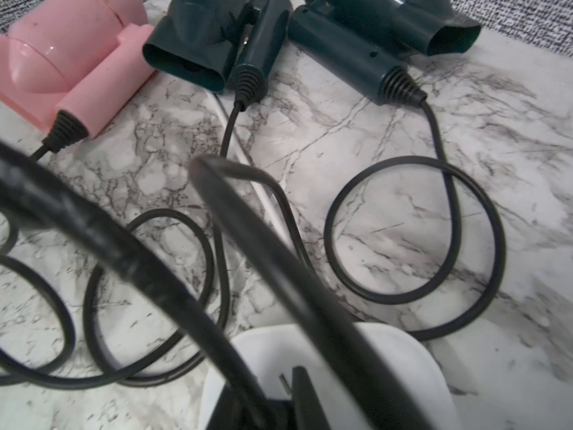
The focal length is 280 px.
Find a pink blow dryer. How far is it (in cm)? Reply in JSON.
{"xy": [67, 67], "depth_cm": 24.1}
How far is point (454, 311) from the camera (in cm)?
14.7
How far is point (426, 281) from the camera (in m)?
0.156
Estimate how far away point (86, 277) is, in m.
0.177
